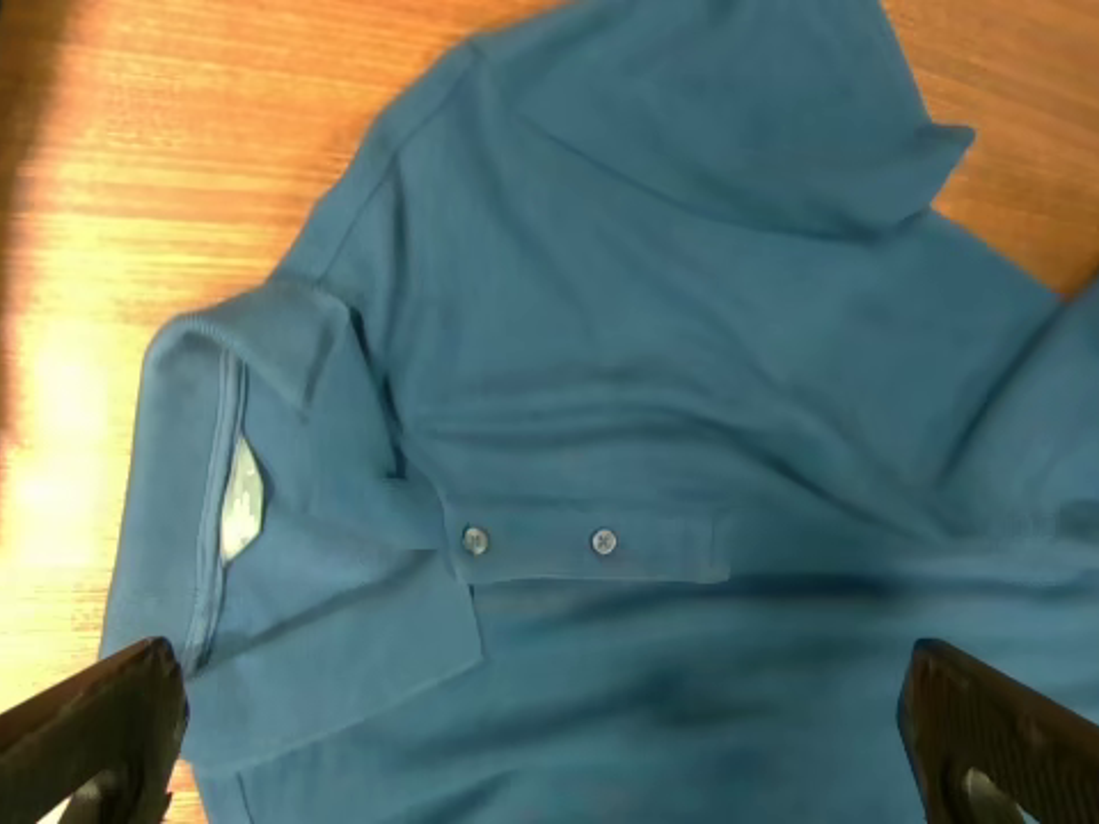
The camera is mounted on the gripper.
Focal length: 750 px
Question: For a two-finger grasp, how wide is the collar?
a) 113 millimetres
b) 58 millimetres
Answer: a

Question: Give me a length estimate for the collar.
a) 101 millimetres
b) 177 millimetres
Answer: b

